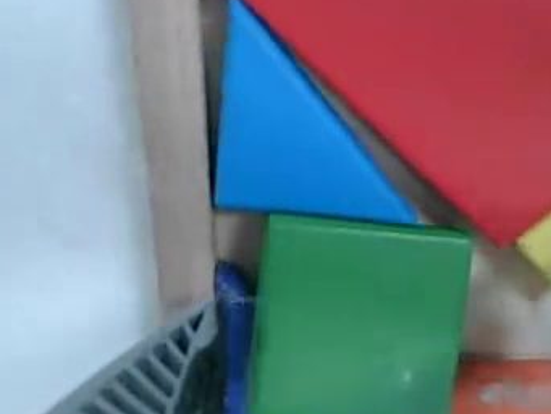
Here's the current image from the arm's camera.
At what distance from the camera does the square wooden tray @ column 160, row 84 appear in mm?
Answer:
approx. 122 mm
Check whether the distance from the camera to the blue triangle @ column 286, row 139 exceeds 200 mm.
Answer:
no
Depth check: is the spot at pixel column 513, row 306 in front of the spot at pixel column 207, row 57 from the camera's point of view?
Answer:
no
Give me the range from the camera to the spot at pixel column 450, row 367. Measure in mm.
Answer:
approx. 127 mm
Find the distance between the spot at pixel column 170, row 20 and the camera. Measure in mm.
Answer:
approx. 119 mm
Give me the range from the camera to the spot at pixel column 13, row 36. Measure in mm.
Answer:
approx. 120 mm
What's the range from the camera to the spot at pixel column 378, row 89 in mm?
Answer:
approx. 117 mm
